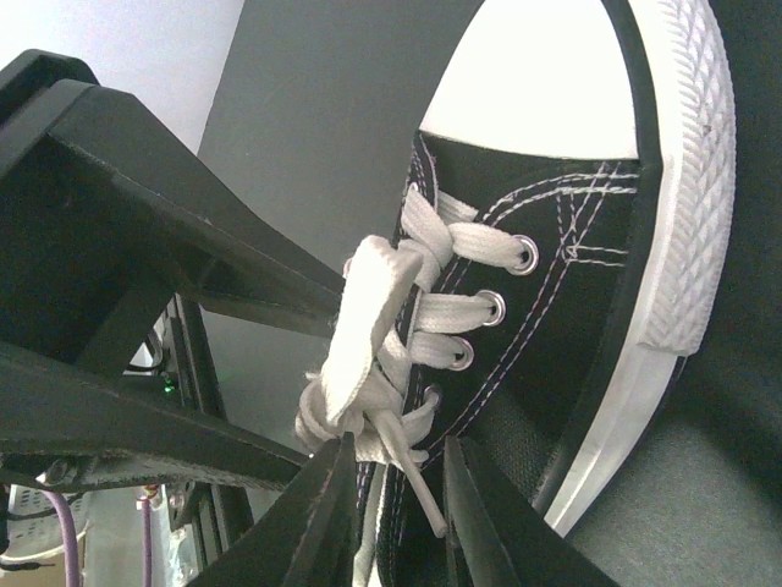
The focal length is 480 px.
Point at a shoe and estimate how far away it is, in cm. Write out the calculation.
Position in the image: (528, 317)
Endpoints: (398, 224), (677, 366)
Size in the image = √((677 - 398)² + (366 - 224)²) = 313 px
Actual size ≈ 7.4 cm
Depth = focal length × actual size / size in the image = 480 × 7.4 / 313 = 11.3 cm
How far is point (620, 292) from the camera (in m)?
0.097
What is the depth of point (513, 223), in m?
0.111
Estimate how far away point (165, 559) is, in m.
0.405
